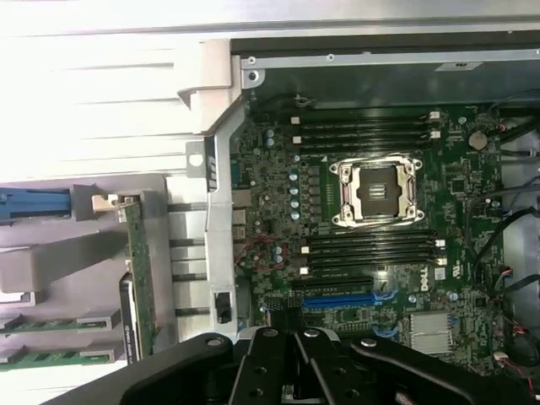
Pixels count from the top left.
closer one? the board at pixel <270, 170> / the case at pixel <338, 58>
The case
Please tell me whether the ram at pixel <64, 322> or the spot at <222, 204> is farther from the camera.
The ram at pixel <64, 322>
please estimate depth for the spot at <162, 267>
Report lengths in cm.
37.1 cm
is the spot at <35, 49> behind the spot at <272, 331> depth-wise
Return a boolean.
True
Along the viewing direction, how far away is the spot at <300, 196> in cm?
36.0 cm
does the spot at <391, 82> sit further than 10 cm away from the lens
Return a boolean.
True
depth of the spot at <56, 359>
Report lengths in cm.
35.2 cm
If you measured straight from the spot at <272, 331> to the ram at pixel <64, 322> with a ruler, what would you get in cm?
34.4 cm
